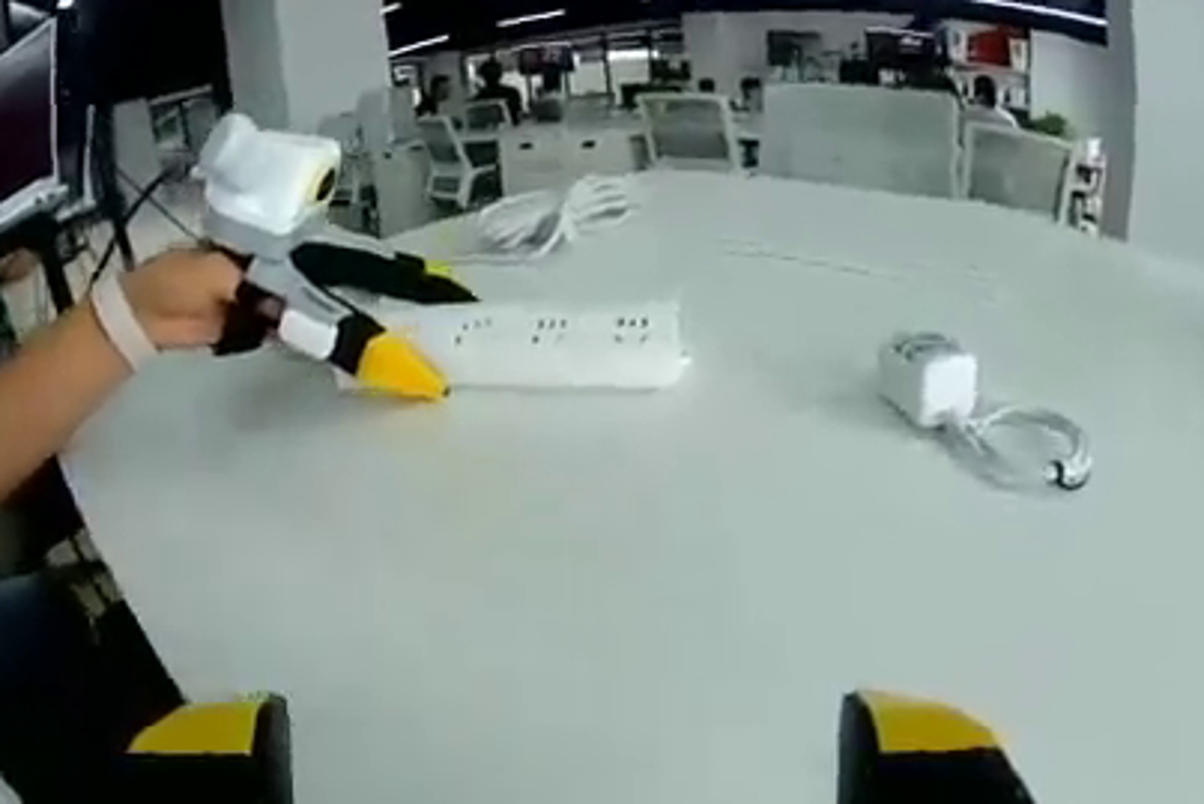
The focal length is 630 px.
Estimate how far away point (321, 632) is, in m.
0.194
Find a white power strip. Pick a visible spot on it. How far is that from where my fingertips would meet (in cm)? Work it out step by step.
Where the fingertips would meet: at (617, 692), depth ≈ 12.8 cm
White power strip: at (485, 348), depth ≈ 34.0 cm
Forward = object depth − fingertip depth = 34.0 − 12.8 = 21.2 cm
Right of the fingertips ≈ -5.4 cm
Down from the fingertips ≈ -10.3 cm
Total distance = √(forward² + right² + down²) = √(21.2² + (-5.4)² + (-10.3)²) = 24.2 cm
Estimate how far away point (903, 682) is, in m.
0.155
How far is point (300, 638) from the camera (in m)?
0.192
